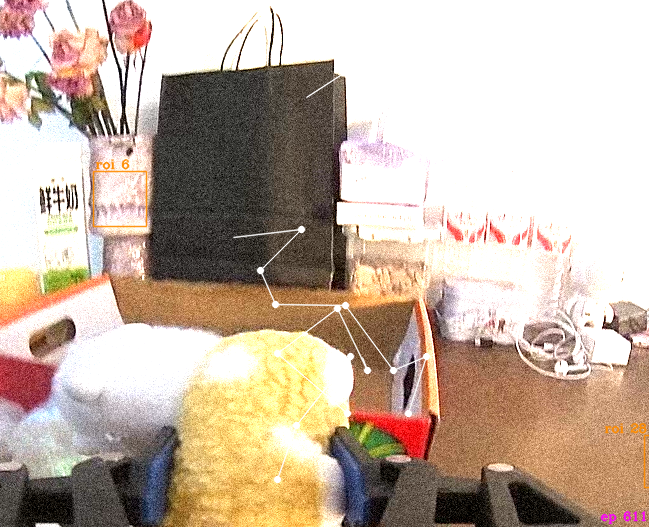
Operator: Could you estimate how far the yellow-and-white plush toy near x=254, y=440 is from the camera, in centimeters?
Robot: 11.3
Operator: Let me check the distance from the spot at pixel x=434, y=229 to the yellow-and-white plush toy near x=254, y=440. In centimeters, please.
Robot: 47.0
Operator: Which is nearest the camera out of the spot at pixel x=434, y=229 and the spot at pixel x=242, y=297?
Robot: spot at pixel x=242, y=297
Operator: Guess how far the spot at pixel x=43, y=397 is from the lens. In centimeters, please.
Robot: 24.0
